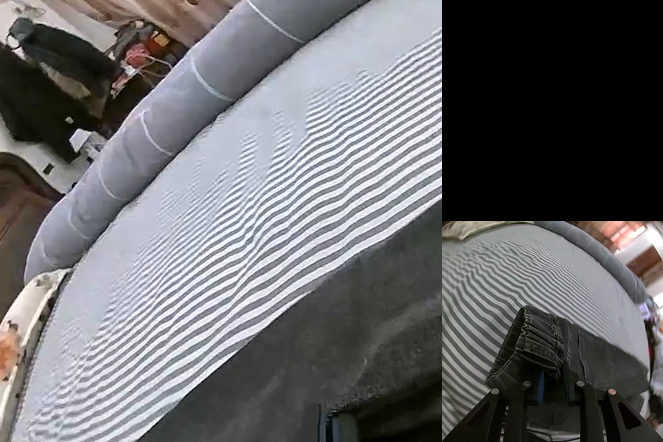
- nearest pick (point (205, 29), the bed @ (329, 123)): the bed @ (329, 123)
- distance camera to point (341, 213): 1.1 feet
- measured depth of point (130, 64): 9.6 feet
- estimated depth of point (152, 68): 9.4 feet
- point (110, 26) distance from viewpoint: 10.8 feet
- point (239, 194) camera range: 1.8 feet
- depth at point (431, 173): 1.0 feet
